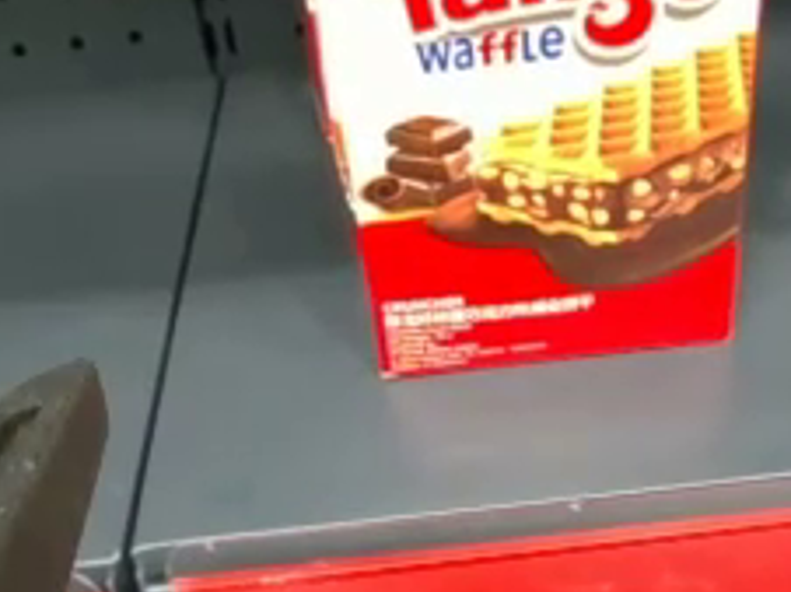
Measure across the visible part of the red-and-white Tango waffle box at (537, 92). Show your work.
Real size ≈ 10.6 cm
Endpoints: (320, 92), (754, 92)
Size in the image = 754 − 320 = 434 px
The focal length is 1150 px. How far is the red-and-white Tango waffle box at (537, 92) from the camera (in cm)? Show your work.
Depth = focal length × real size ÷ size in the image = 1150 × 10.6 ÷ 434 = 28.1 cm
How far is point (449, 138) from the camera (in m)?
0.27
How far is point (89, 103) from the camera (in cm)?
47.0
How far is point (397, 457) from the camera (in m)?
0.29
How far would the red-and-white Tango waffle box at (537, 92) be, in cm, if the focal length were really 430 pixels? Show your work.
Depth = focal length × real size ÷ size in the image = 430 × 10.6 ÷ 434 = 10.5 cm
